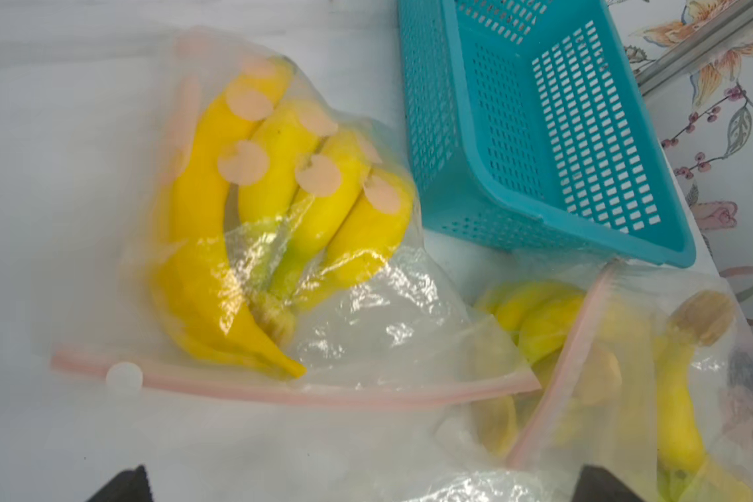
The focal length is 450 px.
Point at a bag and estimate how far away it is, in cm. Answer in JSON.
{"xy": [248, 278], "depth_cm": 21.0}
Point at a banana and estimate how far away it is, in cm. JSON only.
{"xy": [195, 281], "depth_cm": 20.0}
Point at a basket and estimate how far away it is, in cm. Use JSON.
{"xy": [536, 154], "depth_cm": 51.0}
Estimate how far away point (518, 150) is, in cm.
49.6
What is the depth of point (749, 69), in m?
0.699
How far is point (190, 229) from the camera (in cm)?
20.5
